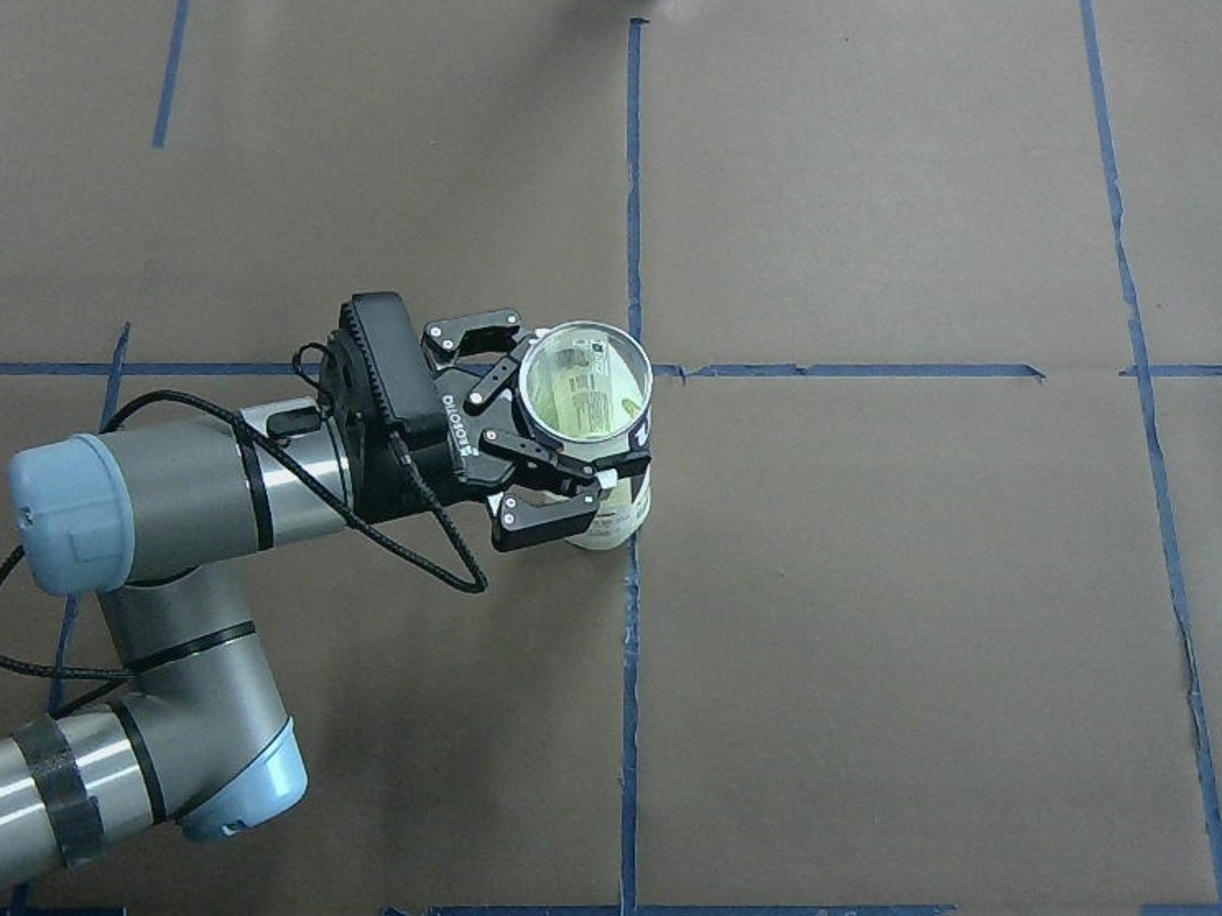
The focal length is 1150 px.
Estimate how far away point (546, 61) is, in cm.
100.4
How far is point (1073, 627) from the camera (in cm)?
82.6
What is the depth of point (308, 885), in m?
0.761
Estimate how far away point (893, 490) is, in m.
0.861
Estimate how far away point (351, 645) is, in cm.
82.0
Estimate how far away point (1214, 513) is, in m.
0.858
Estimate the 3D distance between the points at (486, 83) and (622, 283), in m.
0.230
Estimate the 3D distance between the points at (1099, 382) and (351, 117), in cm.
65.4
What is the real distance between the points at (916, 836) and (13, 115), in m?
0.933
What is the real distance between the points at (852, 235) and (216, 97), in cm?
55.2
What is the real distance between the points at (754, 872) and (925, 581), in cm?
24.1
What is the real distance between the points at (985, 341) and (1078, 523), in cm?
16.1
